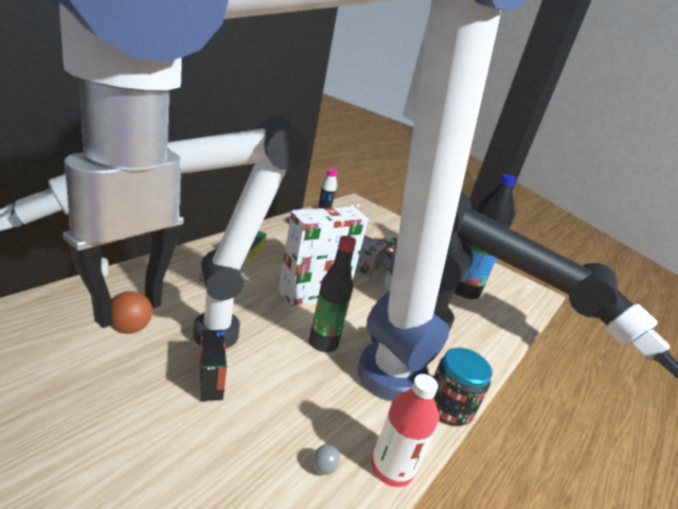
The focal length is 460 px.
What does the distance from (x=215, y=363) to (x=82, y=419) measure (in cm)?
19.6

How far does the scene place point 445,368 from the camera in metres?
0.75

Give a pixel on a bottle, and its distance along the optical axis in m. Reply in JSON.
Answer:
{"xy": [327, 190], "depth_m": 1.367}

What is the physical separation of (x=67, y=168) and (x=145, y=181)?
0.05 metres

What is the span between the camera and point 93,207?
1.092 ft

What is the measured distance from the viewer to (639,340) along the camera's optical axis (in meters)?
0.84

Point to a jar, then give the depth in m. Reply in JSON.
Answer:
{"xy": [461, 385], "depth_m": 0.734}

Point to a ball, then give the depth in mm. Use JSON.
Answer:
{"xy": [326, 459], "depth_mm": 631}

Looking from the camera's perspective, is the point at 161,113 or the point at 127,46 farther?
the point at 161,113

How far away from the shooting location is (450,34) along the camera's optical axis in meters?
0.48

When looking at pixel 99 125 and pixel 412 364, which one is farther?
pixel 412 364

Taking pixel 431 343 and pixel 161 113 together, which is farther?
pixel 431 343

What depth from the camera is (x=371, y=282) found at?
112.2 cm

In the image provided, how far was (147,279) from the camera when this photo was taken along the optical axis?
1.401ft

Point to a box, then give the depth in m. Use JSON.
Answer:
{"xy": [212, 365], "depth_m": 0.687}

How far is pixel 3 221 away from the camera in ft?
1.94

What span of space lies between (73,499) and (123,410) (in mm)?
137

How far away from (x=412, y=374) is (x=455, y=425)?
10.8cm

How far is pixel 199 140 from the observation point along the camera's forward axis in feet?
2.24

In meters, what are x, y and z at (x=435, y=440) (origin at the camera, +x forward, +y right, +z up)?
(0.742, 0.157, -0.302)

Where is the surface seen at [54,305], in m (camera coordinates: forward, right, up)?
(0.833, -0.519, -0.094)
